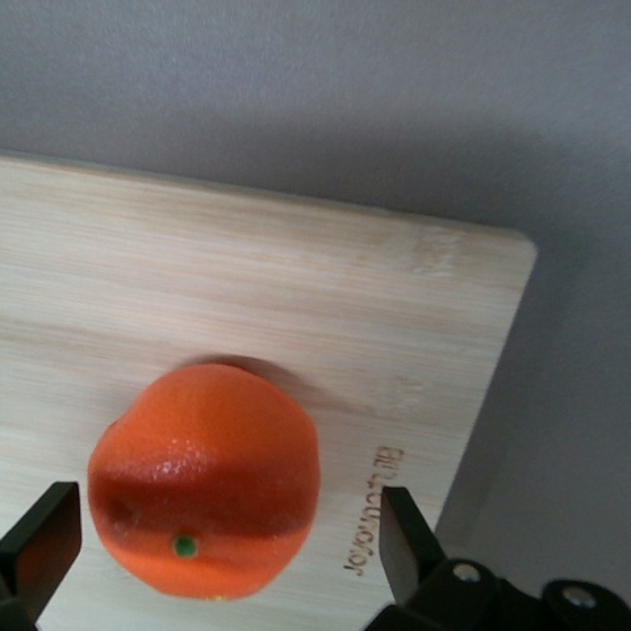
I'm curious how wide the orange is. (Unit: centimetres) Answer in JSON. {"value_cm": 6.8}
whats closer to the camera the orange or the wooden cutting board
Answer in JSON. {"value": "orange"}
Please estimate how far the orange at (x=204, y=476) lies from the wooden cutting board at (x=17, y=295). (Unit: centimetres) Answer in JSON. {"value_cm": 9.6}
